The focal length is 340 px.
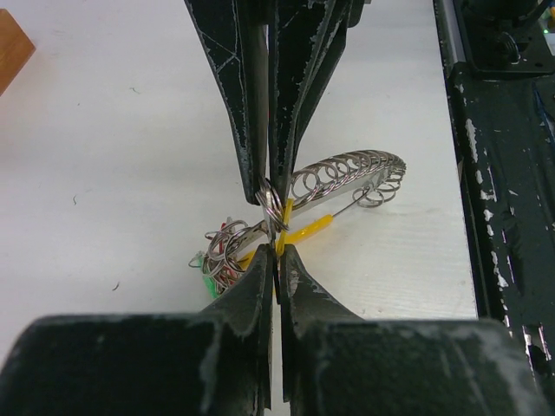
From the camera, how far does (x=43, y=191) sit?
287 millimetres

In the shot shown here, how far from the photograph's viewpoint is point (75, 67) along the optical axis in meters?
0.38

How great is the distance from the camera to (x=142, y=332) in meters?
0.03

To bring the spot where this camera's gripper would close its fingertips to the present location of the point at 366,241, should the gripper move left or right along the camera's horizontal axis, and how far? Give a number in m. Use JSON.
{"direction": "right", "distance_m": 0.061}

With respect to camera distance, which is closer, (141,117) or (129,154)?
(129,154)

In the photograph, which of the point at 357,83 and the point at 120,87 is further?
the point at 120,87

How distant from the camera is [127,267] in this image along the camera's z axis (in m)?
0.24

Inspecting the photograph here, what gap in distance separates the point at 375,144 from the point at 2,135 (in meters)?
0.36

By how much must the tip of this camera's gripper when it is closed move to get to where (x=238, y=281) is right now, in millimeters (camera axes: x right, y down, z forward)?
(-11, 3, -49)

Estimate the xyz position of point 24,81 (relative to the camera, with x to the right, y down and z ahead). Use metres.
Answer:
(-0.290, -0.142, 0.375)

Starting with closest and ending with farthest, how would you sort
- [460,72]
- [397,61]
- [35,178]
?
[35,178] → [460,72] → [397,61]

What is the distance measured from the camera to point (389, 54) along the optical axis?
0.34 metres

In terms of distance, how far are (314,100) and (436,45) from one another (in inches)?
11.07

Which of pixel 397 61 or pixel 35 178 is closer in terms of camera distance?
pixel 35 178

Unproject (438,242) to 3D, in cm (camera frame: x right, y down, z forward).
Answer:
(10.7, 2.4, 23.3)

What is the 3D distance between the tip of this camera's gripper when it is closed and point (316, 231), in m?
0.10

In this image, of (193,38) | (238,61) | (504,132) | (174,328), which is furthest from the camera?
(193,38)

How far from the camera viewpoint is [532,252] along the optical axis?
221 millimetres

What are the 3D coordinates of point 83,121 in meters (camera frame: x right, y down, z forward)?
(-0.196, -0.084, 0.330)

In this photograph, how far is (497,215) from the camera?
0.777 ft

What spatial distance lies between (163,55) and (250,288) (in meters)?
0.37

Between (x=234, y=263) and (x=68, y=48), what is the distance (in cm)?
40.6

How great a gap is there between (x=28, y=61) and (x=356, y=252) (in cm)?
43.7

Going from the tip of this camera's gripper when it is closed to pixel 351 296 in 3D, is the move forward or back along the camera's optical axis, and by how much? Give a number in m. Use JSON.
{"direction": "forward", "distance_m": 0.069}

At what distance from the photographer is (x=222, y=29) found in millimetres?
94

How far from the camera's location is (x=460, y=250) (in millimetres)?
228

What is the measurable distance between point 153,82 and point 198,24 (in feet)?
0.96
